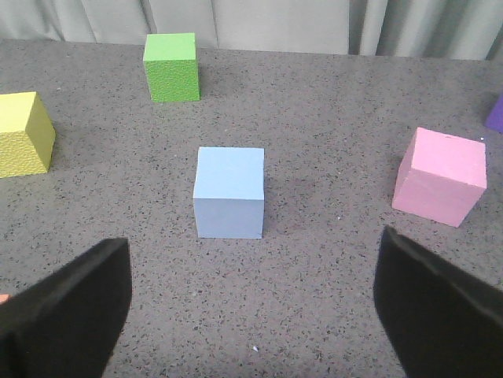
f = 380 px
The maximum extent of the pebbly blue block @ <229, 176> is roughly 8 cm.
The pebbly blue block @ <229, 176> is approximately 6 cm in width.
